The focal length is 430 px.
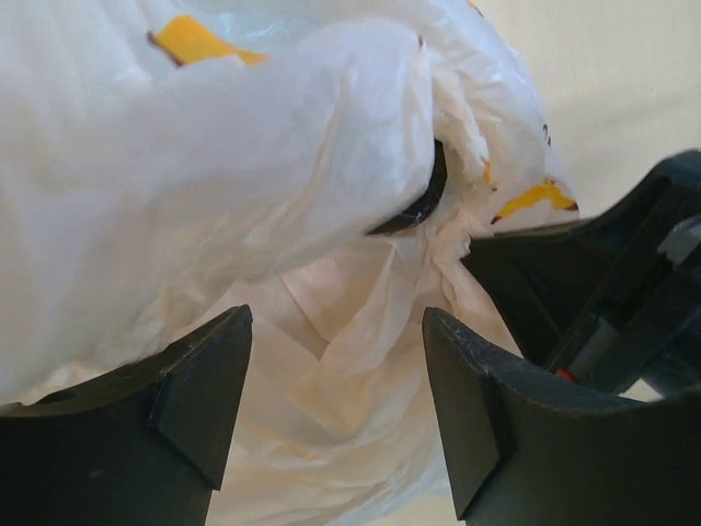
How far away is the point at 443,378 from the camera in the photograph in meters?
0.121

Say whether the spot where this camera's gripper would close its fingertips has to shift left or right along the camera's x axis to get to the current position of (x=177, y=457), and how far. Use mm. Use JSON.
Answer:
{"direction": "left", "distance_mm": 31}

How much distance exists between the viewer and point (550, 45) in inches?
10.27

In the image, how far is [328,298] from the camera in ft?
0.743

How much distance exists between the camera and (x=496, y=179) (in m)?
0.187

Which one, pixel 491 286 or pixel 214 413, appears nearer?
pixel 214 413

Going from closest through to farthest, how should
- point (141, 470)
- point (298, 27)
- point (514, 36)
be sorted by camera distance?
point (141, 470)
point (298, 27)
point (514, 36)

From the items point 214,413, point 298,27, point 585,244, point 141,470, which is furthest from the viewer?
point 298,27

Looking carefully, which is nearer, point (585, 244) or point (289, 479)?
point (585, 244)

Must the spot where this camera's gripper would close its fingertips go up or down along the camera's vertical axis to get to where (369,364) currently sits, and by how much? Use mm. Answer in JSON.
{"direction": "down", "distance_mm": 31}

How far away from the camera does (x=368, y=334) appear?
0.707ft

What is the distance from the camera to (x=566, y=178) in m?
0.279

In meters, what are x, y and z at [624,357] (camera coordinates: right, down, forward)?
(0.088, 0.029, 0.137)

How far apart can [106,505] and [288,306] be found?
155mm

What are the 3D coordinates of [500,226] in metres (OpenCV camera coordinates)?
(0.069, -0.020, 0.202)

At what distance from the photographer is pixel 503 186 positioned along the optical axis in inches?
7.48

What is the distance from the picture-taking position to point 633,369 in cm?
13.6

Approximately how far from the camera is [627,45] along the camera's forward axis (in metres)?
0.281

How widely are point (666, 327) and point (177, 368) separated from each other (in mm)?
133

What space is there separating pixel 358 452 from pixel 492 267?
0.387 ft

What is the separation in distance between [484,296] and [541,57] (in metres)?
0.159

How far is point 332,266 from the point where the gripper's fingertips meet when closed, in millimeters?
79

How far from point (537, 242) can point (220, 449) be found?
144 mm

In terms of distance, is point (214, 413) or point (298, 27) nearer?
point (214, 413)

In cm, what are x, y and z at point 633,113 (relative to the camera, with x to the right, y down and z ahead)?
(19.2, -10.7, 29.1)

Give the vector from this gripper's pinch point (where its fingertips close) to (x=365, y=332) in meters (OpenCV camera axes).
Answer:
(0.012, 0.016, 0.066)

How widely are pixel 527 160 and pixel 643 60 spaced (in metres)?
0.190
